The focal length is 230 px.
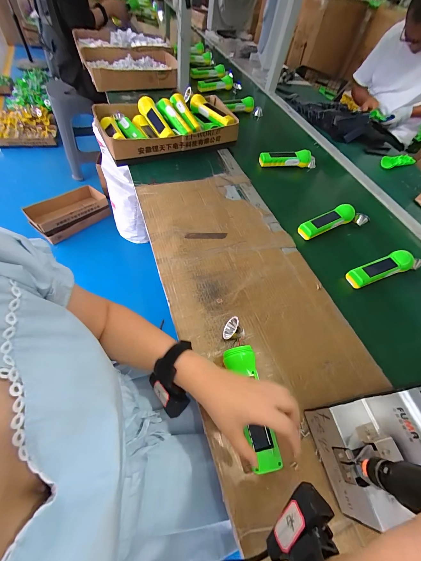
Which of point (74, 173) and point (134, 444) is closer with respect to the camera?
point (134, 444)

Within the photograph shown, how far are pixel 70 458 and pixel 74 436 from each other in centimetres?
1.4

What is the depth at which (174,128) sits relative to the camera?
0.670 metres

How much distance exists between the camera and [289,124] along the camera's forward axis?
1.012 m

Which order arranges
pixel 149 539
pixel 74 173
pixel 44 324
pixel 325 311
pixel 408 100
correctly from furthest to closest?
pixel 74 173 → pixel 408 100 → pixel 325 311 → pixel 149 539 → pixel 44 324

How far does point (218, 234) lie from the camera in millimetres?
558

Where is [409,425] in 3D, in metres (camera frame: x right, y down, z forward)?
(0.226, 0.166, 0.262)

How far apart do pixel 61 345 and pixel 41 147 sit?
206.7cm

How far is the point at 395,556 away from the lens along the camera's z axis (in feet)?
0.515

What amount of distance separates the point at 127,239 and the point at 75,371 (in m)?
1.292

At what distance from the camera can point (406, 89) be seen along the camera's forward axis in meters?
1.238

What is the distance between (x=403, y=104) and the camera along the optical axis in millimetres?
1267

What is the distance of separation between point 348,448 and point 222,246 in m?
0.416

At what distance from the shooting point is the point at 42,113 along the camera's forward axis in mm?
1759

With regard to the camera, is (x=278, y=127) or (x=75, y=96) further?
(x=75, y=96)

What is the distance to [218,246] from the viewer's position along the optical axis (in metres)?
0.544

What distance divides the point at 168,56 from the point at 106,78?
29.0 centimetres

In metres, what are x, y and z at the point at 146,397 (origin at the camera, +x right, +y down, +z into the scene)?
(-0.107, 0.196, 0.385)

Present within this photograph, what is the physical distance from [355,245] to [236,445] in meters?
0.664

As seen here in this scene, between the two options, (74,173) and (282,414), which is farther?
(74,173)

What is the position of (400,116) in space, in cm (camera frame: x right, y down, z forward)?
(103.5, -89.2, 125.1)

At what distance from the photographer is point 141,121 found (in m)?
0.716

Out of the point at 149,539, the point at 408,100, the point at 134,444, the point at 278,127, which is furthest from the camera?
the point at 408,100
